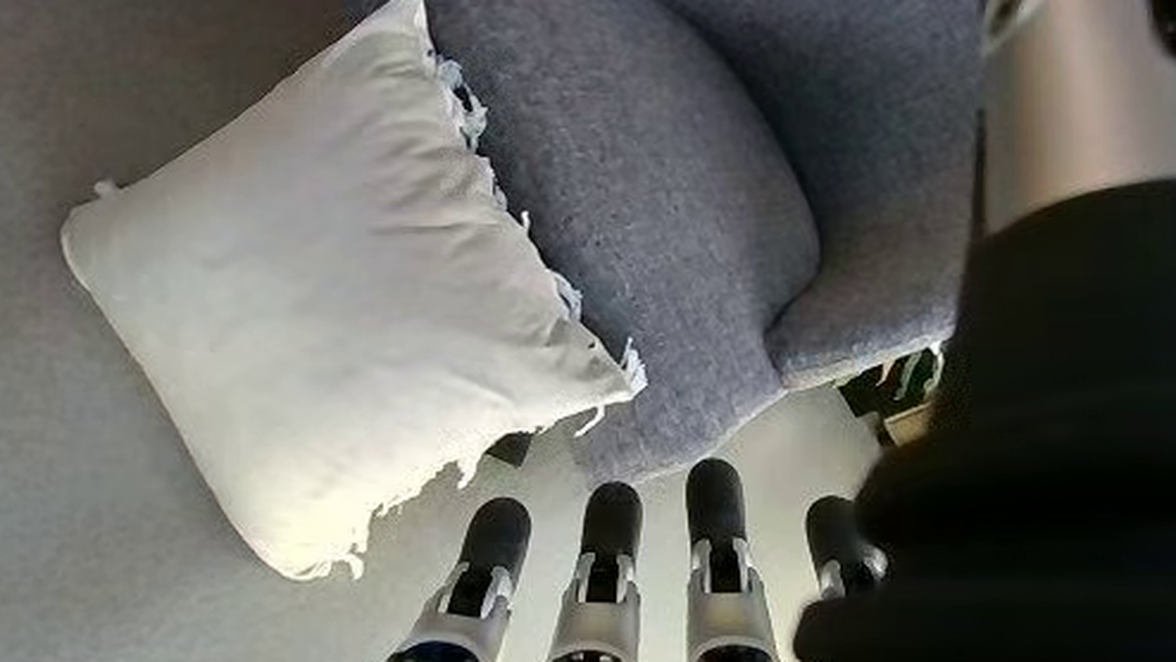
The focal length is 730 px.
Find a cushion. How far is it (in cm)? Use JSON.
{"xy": [324, 289], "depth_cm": 53.7}
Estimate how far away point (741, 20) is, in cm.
100.1
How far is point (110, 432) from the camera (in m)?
0.597
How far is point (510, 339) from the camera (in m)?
0.543
